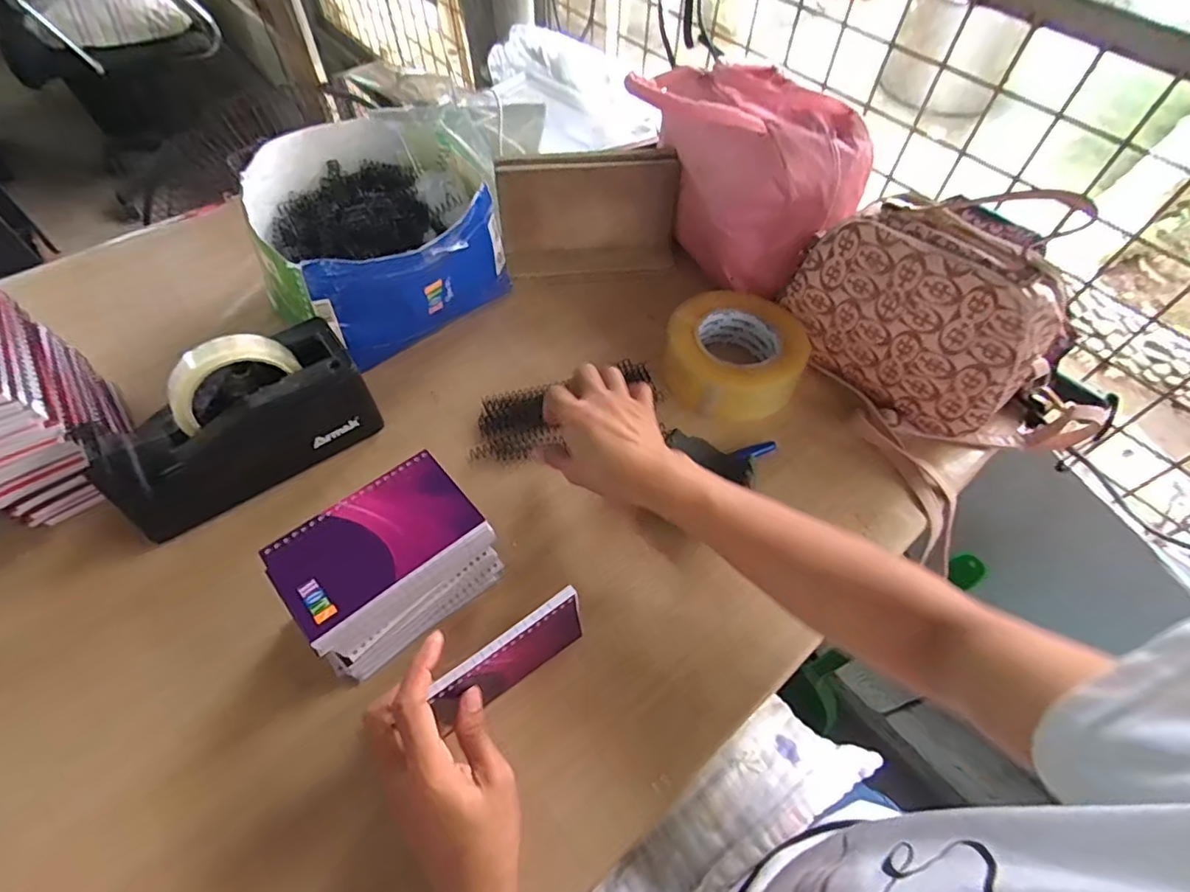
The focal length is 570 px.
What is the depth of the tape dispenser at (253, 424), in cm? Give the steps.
Opposite edges: (107, 499), (356, 366)
Actual size ~ 22.9 cm
Size in the image = sqrt((356 - 107)**2 + (499 - 366)**2) = 282 px
Distance = focal length * actual size / size in the image = 570 * 22.9 / 282 = 46.3 cm
